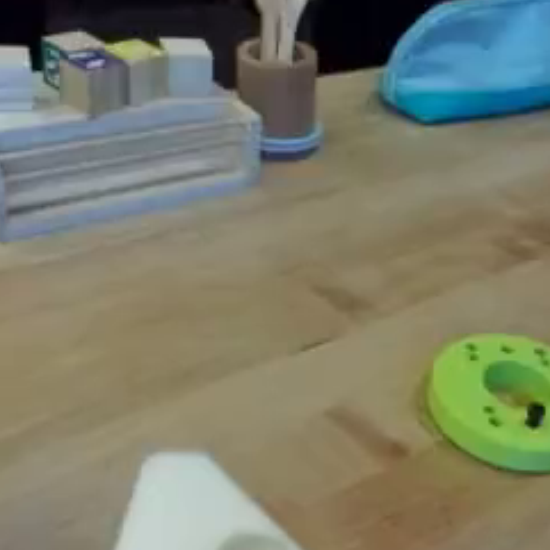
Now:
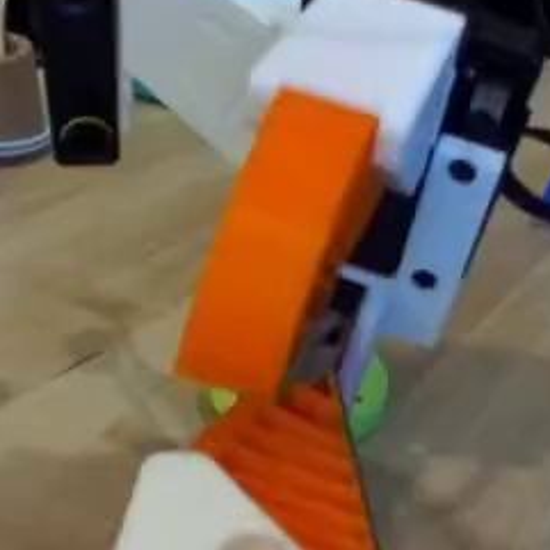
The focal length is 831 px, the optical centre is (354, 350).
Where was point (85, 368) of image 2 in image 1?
[316, 351]
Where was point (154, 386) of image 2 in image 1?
[375, 378]
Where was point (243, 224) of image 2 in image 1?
moved
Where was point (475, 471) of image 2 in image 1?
out of view
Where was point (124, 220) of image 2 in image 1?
[370, 223]
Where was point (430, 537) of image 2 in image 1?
out of view
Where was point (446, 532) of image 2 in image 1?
out of view
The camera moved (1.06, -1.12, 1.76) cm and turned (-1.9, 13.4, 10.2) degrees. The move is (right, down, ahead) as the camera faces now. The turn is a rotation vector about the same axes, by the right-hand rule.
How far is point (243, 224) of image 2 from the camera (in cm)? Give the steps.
Same point in image 1: it moved, so can't triangulate
Estimated depth ~ 14.2 cm
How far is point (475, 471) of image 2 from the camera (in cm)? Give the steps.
Same point in image 1: out of view, so can't triangulate
Estimated depth ~ 40.3 cm
